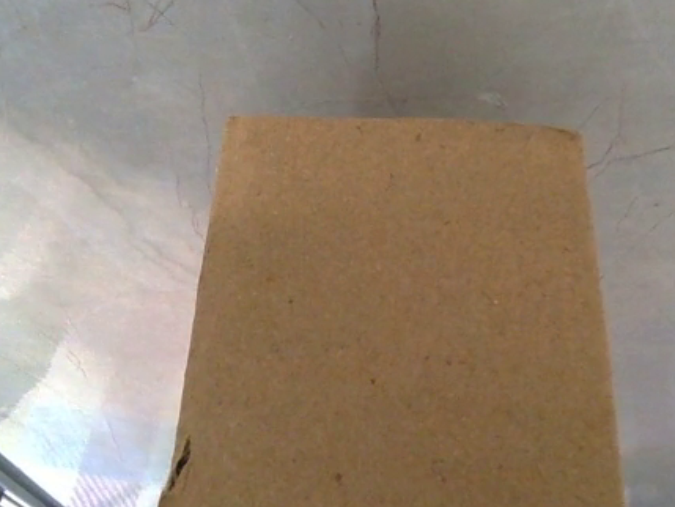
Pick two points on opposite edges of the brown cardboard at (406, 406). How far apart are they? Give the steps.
Actual span ≈ 4.6 cm
Edge pixels: (181, 406), (614, 406)
Span in pixels = 614 − 181 = 433 px
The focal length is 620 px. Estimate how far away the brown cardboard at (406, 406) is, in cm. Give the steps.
Distance = focal length × actual span / span in pixels = 620 × 4.6 / 433 = 6.6 cm
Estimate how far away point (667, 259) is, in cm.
15.3
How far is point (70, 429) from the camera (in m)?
0.364
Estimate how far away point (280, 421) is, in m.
0.064
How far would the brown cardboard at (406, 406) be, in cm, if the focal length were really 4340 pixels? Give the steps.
Distance = focal length × actual span / span in pixels = 4340 × 4.6 / 433 = 46.1 cm
